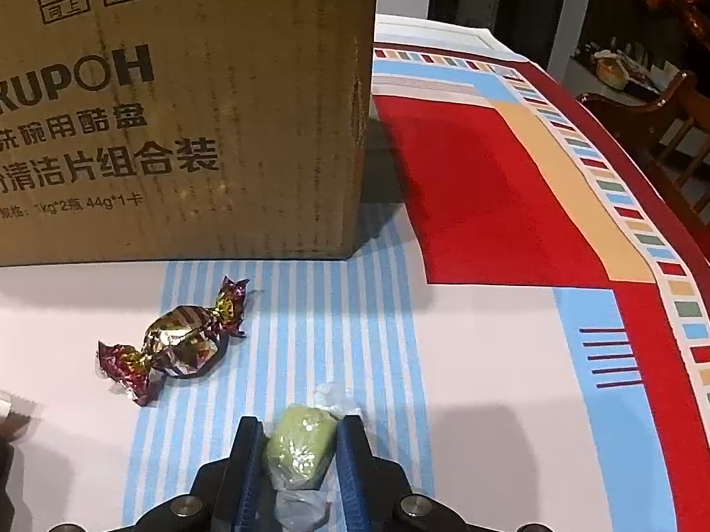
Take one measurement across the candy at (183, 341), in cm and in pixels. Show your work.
Real size ~ 2.4 cm
Opposite edges: (168, 312), (200, 373)
Size in the image = sqrt((200 - 168)**2 + (373 - 312)**2) = 69 px
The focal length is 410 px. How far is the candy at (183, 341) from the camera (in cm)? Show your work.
Distance from the camera = focal length * real size / size in the image = 410 * 2.4 / 69 = 14.3 cm
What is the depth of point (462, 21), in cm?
242.9
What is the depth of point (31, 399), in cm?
13.4
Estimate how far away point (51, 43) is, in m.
0.085
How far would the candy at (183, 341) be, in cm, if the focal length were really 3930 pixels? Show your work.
Distance from the camera = focal length * real size / size in the image = 3930 * 2.4 / 69 = 136.7 cm
